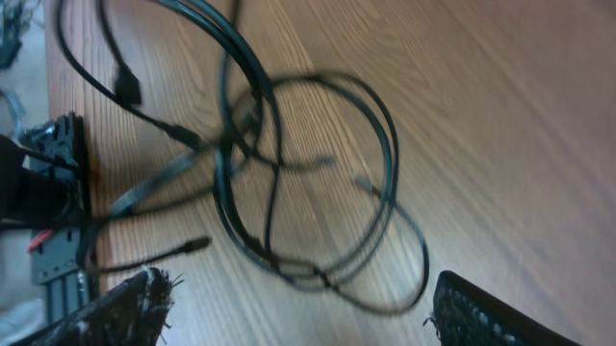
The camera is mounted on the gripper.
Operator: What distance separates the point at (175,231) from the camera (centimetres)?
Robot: approx. 40.1cm
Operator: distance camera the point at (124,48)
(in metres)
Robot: approx. 0.540m
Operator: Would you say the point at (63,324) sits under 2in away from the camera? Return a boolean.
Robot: false
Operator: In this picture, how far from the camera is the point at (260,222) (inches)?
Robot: approx. 15.1in
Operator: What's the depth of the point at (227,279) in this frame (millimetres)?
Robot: approx. 367mm
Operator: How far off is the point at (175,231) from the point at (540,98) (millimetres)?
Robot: approx. 483mm
